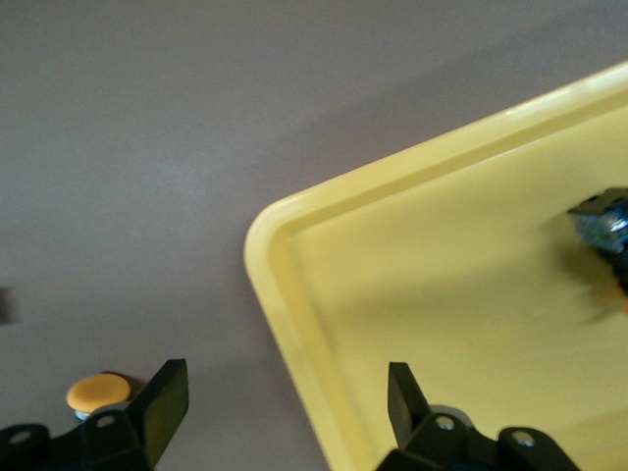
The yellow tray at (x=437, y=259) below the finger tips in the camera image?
No
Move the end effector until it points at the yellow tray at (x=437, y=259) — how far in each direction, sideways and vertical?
Right by 9.2 cm and up by 3.4 cm
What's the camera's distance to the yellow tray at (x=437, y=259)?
25.3 cm
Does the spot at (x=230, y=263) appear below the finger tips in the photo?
No
